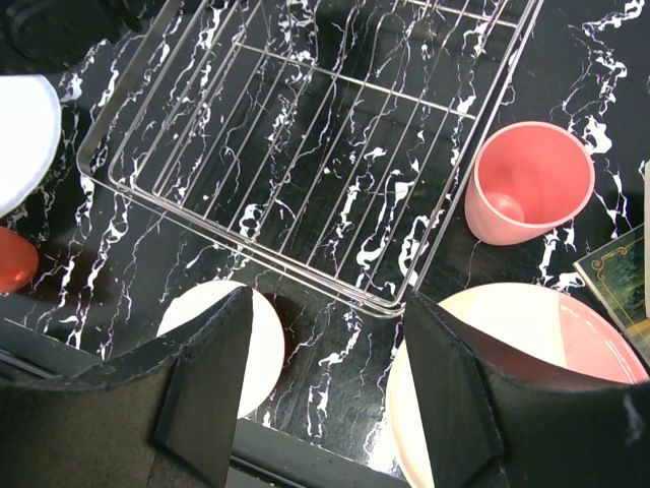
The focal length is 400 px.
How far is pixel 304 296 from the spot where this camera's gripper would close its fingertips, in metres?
0.244

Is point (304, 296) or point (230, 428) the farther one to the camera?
point (304, 296)

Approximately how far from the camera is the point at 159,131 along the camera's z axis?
46.6 cm

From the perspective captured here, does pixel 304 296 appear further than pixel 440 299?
Yes

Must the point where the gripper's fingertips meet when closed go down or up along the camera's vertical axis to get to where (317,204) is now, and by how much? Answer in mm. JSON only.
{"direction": "up", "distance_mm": 64}

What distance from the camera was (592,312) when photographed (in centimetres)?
32.5

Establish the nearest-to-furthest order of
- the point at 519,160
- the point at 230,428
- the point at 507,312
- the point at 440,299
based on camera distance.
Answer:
the point at 230,428, the point at 519,160, the point at 507,312, the point at 440,299

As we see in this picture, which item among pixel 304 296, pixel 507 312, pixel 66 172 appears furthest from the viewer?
pixel 66 172

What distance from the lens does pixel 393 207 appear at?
394 mm

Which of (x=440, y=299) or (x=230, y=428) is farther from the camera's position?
(x=440, y=299)

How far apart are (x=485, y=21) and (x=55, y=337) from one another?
0.580m

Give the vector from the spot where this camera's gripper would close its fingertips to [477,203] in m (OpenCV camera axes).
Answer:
(0.111, -0.052, 0.143)

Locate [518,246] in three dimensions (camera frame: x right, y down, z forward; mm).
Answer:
(174, -2, 364)

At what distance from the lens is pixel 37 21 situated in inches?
8.99

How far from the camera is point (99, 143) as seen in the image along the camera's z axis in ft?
1.578

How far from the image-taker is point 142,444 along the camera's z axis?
0.065 m

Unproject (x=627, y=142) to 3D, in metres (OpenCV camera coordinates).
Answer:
(0.278, -0.098, 0.367)

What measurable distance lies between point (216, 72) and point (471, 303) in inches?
15.22

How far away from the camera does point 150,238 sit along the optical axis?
0.437 m

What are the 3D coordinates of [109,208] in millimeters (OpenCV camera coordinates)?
(-254, -45, 457)

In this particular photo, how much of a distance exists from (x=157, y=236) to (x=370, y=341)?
25.6 cm

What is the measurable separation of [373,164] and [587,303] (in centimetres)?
23.3

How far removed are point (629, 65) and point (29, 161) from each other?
0.658m

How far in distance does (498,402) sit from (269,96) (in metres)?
0.443

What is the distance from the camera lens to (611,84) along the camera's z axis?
0.382 metres

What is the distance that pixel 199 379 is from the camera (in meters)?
0.092

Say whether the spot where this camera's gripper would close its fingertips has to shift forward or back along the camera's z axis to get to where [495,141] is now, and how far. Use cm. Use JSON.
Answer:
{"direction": "forward", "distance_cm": 14.3}
